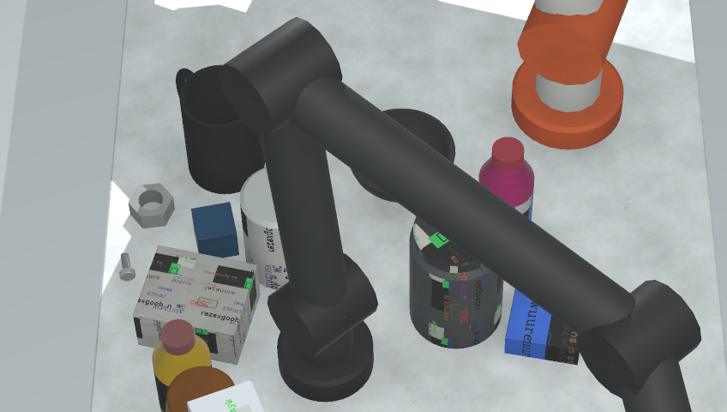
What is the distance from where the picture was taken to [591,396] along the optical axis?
2.137m

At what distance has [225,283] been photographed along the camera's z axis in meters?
2.154

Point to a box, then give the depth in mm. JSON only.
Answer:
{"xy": [199, 299], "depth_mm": 2144}

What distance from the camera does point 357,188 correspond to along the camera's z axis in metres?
2.283

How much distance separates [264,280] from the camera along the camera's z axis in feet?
7.225

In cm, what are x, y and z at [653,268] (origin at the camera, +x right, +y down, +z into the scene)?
(28.1, 6.0, 222.0)

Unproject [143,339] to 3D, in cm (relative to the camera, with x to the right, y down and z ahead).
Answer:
(-20.8, 12.6, 216.8)

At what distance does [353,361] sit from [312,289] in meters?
0.125

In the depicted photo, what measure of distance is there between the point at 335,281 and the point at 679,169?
0.441 m

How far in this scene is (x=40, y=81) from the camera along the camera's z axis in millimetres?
3313

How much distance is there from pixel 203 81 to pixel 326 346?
33.1cm

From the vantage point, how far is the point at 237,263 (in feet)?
7.110

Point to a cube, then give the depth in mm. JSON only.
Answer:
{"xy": [215, 230], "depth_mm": 2208}

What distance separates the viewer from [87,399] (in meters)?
2.998

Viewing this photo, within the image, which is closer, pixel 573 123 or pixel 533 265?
pixel 533 265

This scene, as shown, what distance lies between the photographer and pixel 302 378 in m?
2.115

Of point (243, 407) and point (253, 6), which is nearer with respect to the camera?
point (243, 407)

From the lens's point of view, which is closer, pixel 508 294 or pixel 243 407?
pixel 243 407

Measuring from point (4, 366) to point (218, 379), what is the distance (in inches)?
42.09
